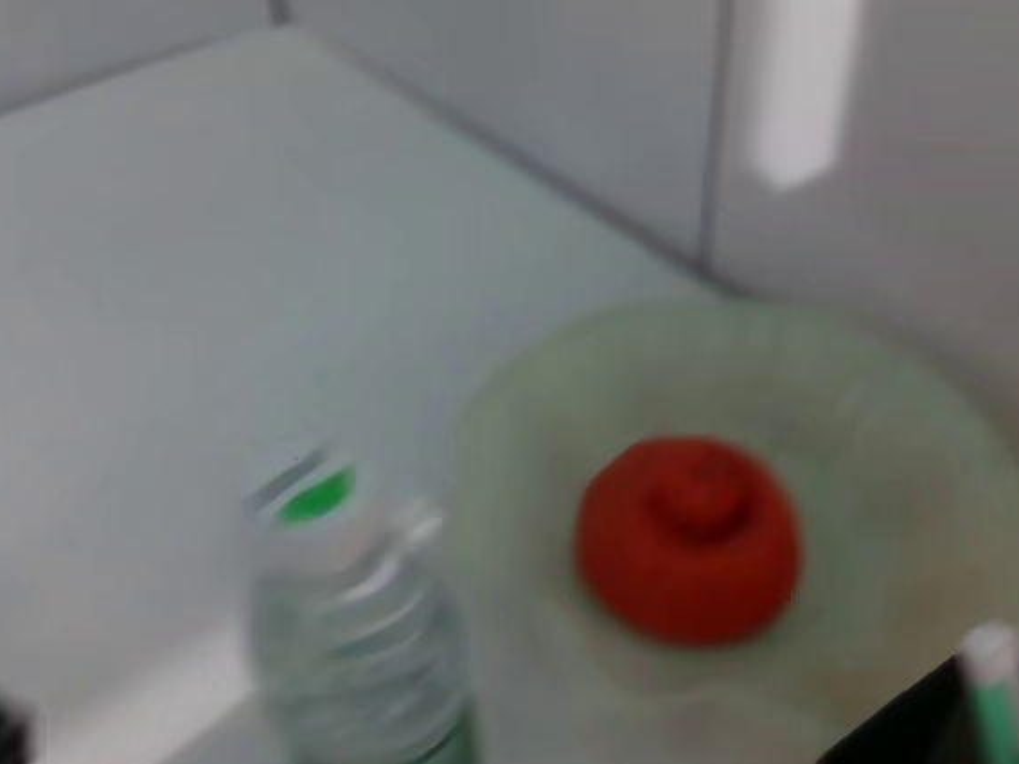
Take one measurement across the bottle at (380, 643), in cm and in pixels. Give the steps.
Real span ≈ 5.4 cm
Edges: (256, 666), (459, 630)
Span in pixels = √((459 − 256)² + (666 − 630)²) = 206 px
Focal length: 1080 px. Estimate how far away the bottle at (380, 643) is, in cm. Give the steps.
Distance from the camera = focal length × real span / span in pixels = 1080 × 5.4 / 206 = 28.3 cm
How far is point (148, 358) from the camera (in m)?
0.538
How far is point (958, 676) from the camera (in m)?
0.295
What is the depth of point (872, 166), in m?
0.465
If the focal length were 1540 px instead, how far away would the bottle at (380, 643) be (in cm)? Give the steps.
Distance from the camera = focal length × real span / span in pixels = 1540 × 5.4 / 206 = 40.4 cm
